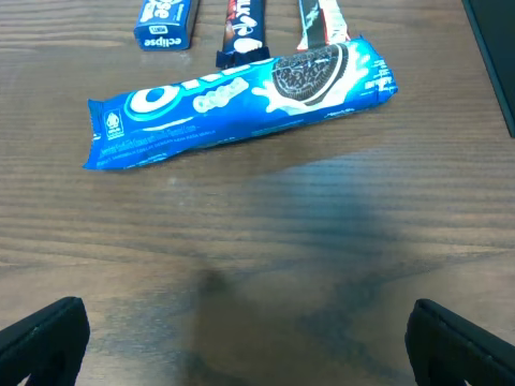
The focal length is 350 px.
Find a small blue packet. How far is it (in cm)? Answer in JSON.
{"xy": [276, 94], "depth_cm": 19.3}
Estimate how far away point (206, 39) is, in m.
0.274
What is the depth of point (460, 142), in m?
0.213
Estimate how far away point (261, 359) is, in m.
0.165
